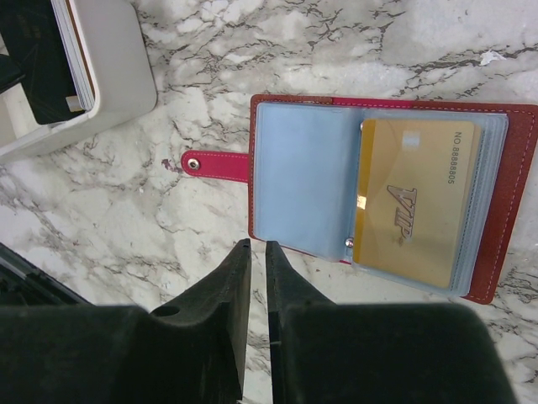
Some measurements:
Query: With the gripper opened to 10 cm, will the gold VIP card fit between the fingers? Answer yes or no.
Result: yes
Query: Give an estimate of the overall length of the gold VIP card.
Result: roughly 8 cm
